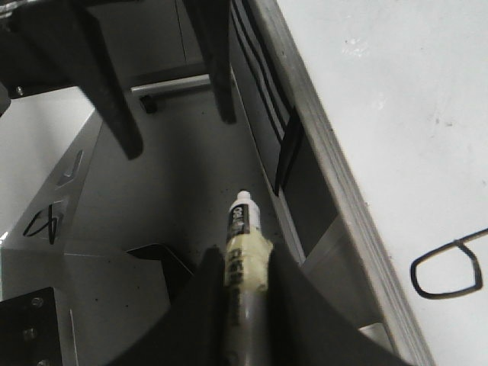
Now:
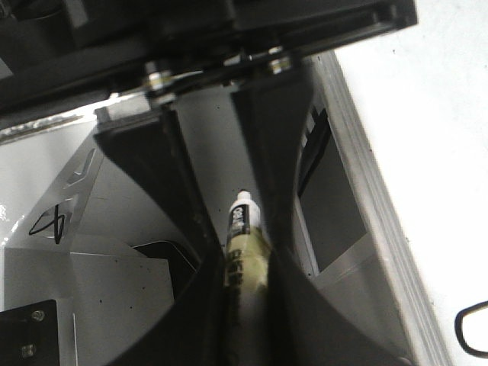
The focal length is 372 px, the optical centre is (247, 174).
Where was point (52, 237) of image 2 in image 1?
[46, 238]
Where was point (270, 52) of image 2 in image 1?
moved
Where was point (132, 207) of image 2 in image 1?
[123, 213]
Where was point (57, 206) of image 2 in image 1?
[50, 206]
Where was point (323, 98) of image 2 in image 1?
[289, 88]
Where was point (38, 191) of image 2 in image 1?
[30, 192]
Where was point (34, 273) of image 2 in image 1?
[31, 272]
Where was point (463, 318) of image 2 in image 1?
[417, 267]
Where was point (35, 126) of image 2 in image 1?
moved
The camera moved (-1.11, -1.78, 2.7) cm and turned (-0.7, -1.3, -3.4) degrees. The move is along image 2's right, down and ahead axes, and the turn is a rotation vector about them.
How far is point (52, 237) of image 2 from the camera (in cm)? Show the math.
Match in image 1: (46, 238)
Lens distortion: small
Without the rotation = (46, 238) rotated by (0.7, 1.3, 3.4) degrees = (54, 221)
Disparity in y = 221 - 237 = -16 px
Pixels from centre = 221 - 174 = 47 px
Depth = (focal length * move down - pixels from centre * move ahead) / disparity = (372 * (-1.78) - 47 * 2.7) / (-16) = (-662.16 - 126.9) / (-16) = -789.06 / (-16) = 49.3 cm
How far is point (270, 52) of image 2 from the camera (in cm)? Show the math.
Match in image 1: it moved, so can't triangulate
Depth by eye: about 12.6 cm
